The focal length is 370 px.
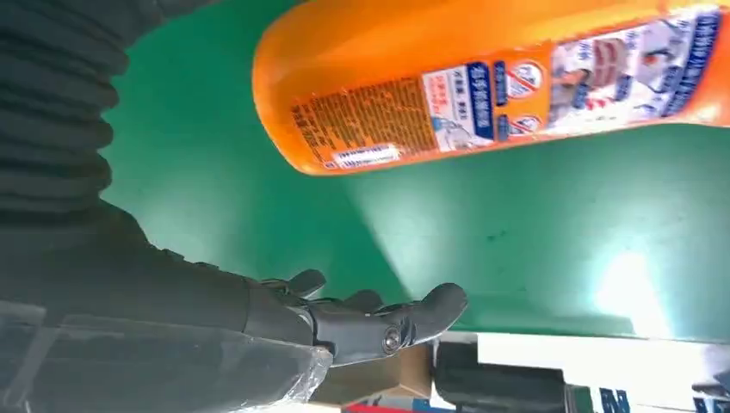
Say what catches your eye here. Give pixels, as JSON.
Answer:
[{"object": "bottle", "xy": [491, 82]}]

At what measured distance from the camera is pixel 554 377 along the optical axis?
79.9cm

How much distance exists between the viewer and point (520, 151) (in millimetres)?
284
